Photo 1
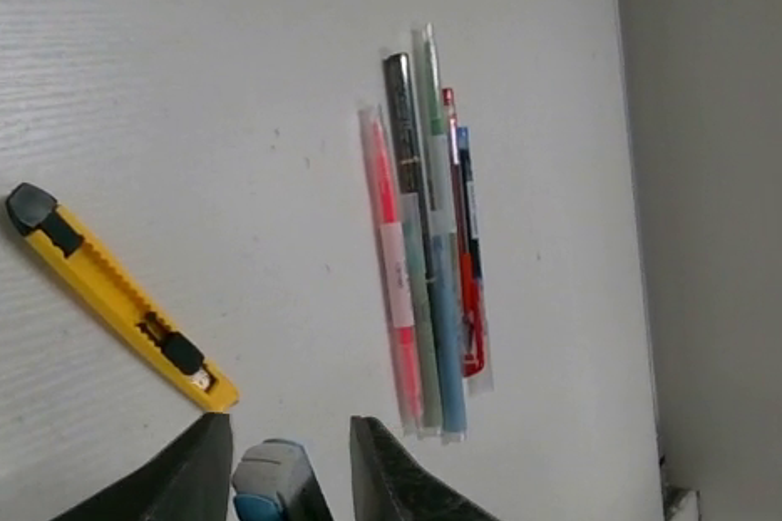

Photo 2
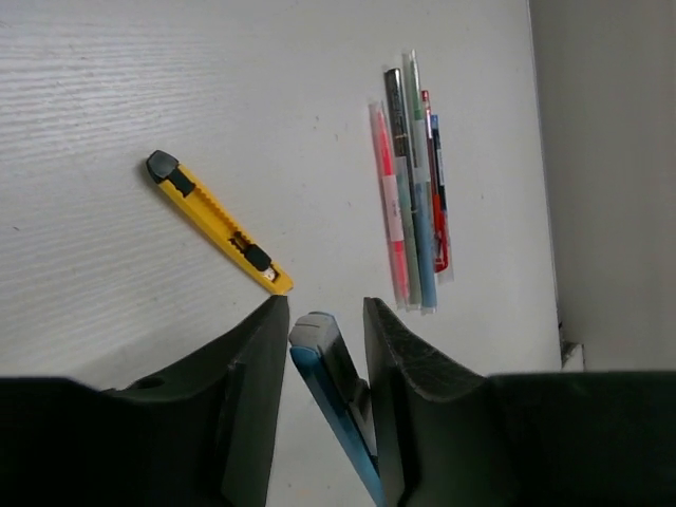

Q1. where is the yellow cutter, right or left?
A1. Left.

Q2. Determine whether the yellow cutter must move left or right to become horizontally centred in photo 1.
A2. Right.

